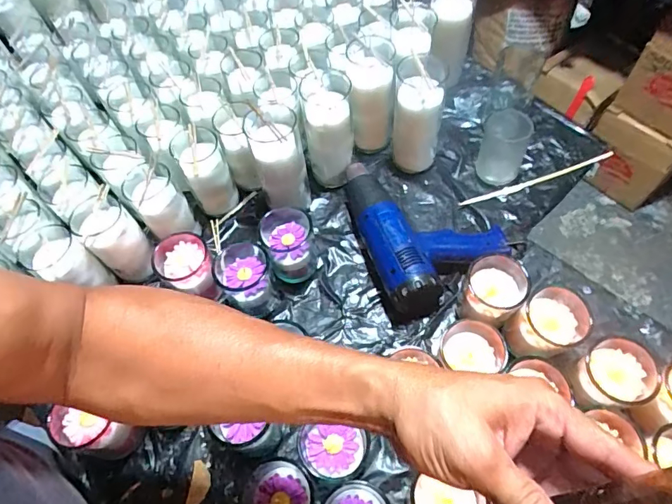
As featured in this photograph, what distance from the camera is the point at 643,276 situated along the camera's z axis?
137.2cm

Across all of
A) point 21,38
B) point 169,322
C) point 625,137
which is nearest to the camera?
point 169,322

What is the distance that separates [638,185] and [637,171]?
40 mm

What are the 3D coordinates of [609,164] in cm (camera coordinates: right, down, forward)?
(87.1, -27.8, 144.5)

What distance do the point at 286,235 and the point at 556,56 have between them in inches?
55.92

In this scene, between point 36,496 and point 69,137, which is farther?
point 69,137

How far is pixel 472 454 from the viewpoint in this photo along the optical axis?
0.762 ft

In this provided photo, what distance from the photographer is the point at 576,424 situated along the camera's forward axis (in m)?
0.242

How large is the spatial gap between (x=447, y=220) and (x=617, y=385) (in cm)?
31.7

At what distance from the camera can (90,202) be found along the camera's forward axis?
58.4cm

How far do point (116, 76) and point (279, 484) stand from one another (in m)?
0.654

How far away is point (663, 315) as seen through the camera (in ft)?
4.198

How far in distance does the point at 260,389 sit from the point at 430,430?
0.364 ft

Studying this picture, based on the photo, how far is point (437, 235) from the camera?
2.078 ft

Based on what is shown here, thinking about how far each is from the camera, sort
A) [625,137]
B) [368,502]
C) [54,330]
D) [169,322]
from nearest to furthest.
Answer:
[54,330]
[169,322]
[368,502]
[625,137]

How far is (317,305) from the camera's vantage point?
0.624 metres

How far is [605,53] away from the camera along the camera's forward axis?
5.308 feet

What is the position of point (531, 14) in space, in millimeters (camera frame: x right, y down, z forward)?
(697, -846, 1617)

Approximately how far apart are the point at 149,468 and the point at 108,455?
5.1 centimetres

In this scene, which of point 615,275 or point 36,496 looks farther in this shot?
point 615,275

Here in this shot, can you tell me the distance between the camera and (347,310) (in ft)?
2.035

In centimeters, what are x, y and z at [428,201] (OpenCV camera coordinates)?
(14.5, -7.9, 71.0)

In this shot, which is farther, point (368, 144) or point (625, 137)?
point (625, 137)
